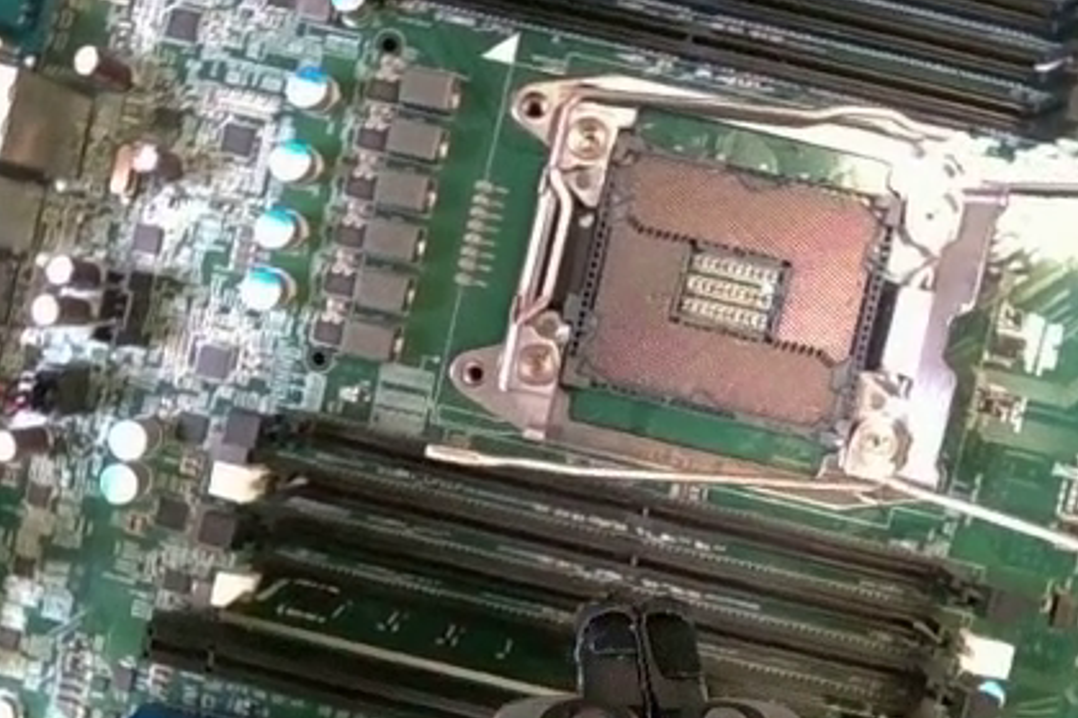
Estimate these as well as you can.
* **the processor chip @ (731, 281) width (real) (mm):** 57
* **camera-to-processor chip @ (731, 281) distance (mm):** 208
